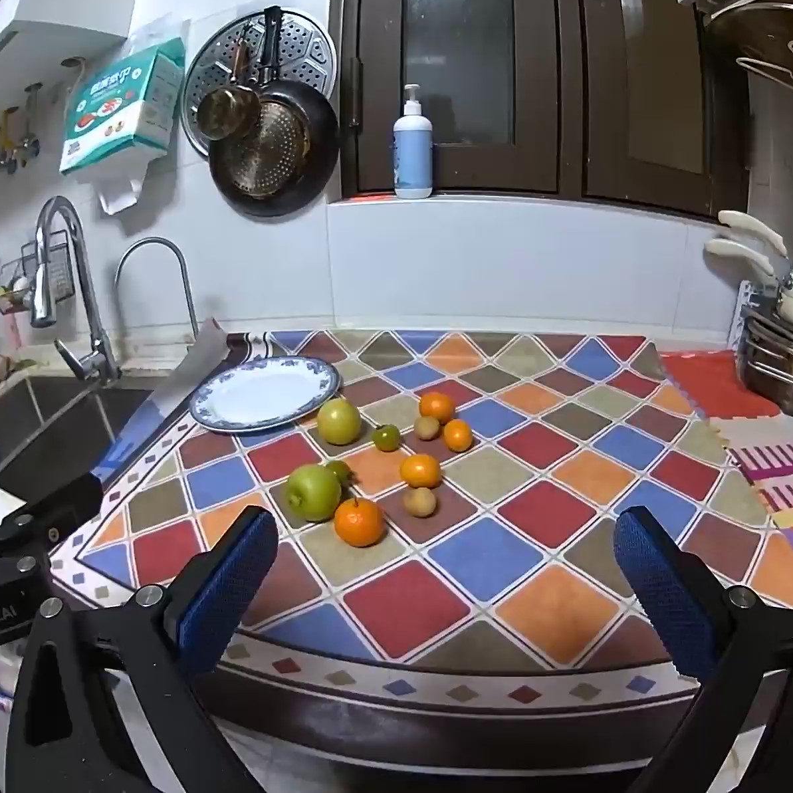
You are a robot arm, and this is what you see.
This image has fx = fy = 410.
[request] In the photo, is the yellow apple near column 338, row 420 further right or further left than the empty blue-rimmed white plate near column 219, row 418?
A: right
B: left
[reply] A
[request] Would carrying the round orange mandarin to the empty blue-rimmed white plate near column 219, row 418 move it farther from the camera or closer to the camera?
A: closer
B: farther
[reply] B
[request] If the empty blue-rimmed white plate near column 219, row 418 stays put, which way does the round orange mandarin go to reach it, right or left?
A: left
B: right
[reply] A
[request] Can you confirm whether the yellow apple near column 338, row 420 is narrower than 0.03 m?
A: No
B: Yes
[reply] A
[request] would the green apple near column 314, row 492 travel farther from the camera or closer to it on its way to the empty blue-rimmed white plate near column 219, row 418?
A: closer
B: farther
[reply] B
